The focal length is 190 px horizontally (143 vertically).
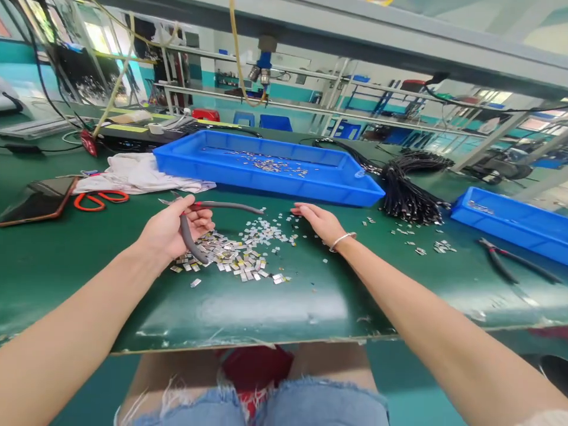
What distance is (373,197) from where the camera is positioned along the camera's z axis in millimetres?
490

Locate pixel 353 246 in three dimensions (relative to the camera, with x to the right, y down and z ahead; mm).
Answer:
(114, 73, 313)

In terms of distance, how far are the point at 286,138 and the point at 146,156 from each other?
73.4 cm

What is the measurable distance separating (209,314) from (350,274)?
9.07 inches

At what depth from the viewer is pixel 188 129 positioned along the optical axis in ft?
2.649

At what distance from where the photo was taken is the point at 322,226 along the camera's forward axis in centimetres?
33.5

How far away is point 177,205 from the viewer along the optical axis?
0.833 feet

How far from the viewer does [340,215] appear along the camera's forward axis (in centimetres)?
47.9

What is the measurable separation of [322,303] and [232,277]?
14.0 cm

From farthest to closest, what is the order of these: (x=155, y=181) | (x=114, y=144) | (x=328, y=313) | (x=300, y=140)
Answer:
(x=300, y=140)
(x=114, y=144)
(x=155, y=181)
(x=328, y=313)

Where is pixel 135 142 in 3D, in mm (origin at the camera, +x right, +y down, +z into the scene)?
(-447, -283, 536)

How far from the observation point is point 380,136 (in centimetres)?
414.8

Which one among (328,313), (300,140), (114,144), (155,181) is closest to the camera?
(328,313)

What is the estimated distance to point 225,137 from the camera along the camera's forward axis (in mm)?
663

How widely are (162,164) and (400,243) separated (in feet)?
1.889

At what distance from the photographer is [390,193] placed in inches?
22.84

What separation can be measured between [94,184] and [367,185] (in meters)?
0.645

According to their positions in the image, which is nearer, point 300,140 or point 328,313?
point 328,313

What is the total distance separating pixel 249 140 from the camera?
26.70 inches

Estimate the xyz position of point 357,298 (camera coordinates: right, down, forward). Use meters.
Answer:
(0.113, 0.175, 0.294)

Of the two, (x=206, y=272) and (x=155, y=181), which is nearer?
(x=206, y=272)

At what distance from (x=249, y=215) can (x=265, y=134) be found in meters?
0.781

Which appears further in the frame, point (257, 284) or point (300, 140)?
point (300, 140)
